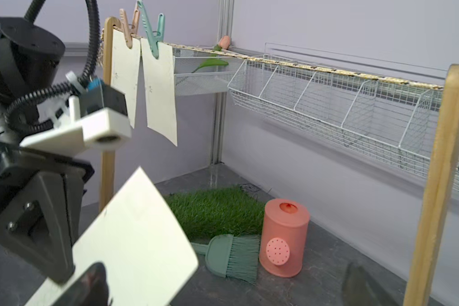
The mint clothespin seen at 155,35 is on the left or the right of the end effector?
left

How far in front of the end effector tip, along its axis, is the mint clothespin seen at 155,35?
15.0 inches

